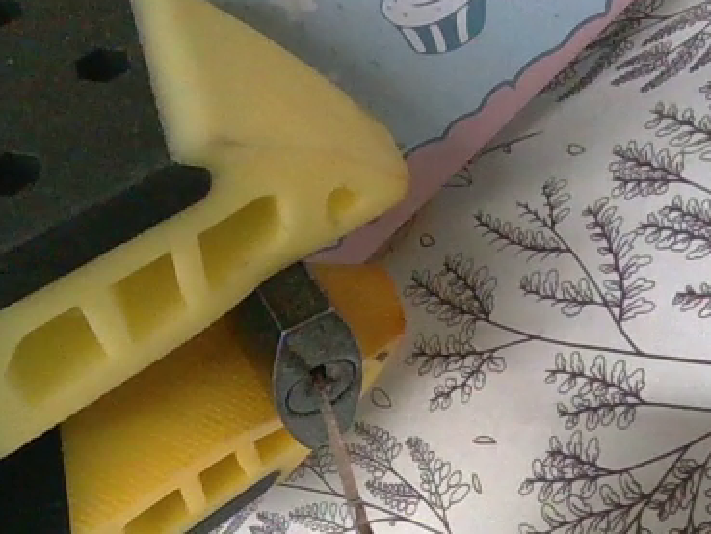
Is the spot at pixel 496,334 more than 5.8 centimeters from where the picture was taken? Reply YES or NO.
YES
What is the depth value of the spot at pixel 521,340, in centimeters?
That's 14.1 centimeters.
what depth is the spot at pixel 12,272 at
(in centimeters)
6.7 centimeters or so.
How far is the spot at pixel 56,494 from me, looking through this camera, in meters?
Looks like 0.100 meters.
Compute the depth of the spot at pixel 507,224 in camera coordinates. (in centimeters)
15.5 centimeters.
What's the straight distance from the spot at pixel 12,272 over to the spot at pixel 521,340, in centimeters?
About 9.7 centimeters.
